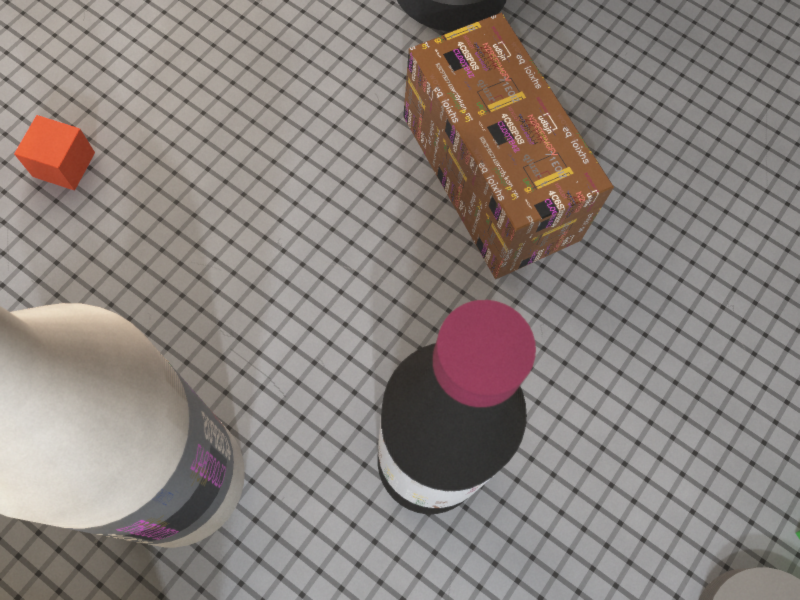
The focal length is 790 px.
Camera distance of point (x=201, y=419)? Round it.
around 13 inches
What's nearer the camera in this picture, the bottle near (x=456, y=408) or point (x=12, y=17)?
the bottle near (x=456, y=408)
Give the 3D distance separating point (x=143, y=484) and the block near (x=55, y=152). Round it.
around 11 inches
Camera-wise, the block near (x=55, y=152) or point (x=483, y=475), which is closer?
point (x=483, y=475)
